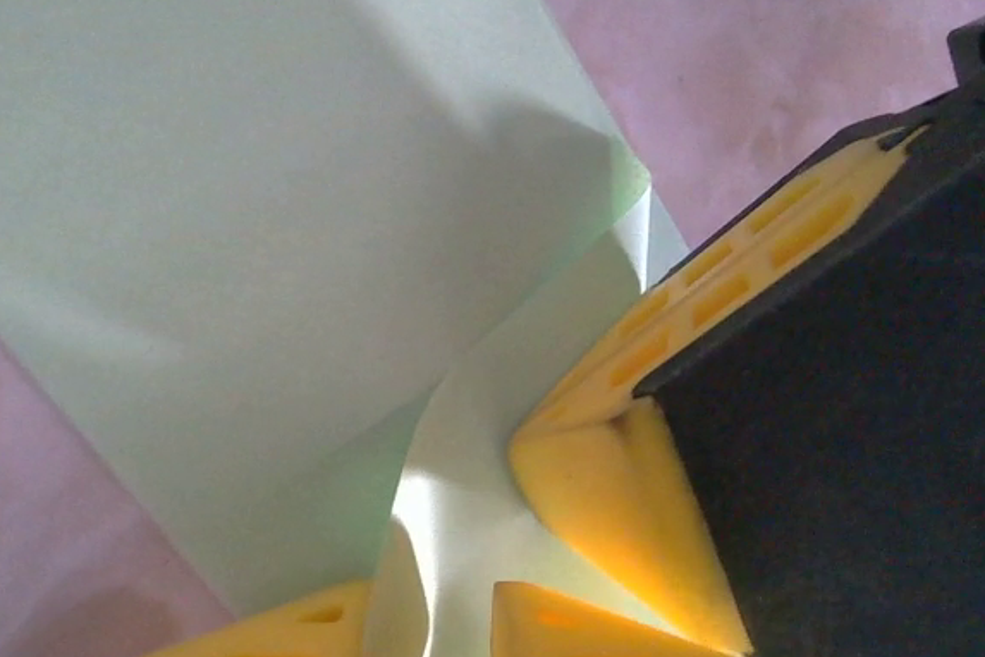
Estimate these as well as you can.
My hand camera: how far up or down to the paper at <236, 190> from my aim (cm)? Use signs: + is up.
5.4
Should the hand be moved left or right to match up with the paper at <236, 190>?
left
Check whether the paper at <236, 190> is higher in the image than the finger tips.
yes
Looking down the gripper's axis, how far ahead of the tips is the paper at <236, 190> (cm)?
2.3
